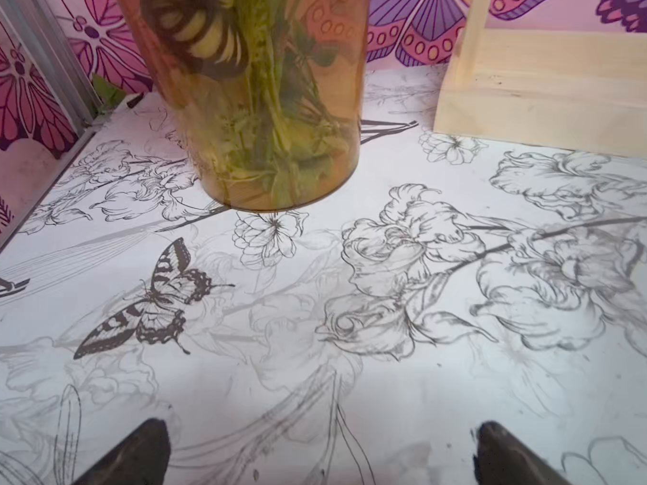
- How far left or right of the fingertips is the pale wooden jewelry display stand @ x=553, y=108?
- Best guess: 17.7 cm to the right.
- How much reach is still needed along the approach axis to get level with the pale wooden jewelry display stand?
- Around 20.5 cm to go.
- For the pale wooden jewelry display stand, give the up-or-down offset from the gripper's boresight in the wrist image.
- It's 7.2 cm up.
